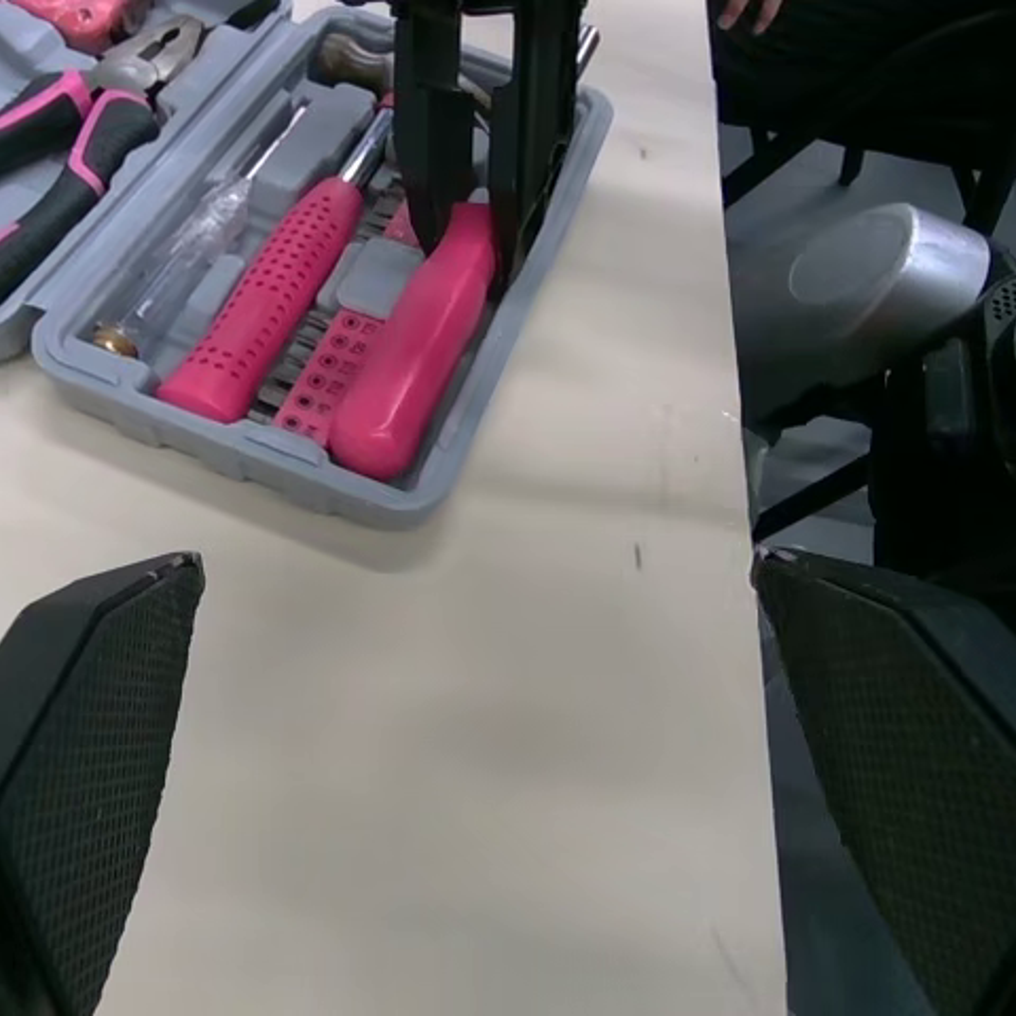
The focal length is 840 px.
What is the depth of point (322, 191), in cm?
26.2
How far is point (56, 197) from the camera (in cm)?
24.5
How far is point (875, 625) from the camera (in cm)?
7.6
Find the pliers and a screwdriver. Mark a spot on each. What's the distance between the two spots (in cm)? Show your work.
Pliers: at (96, 111), depth ≈ 26.5 cm
Screwdriver: at (219, 379), depth ≈ 21.8 cm
Gap across the image ≈ 10.6 cm
Depth gap = 26.5 − 21.8 = 4.7 cm
Straight-line distance = √(gap across the image² + depth gap²) = √(10.6² + 4.7²) = 11.6 cm
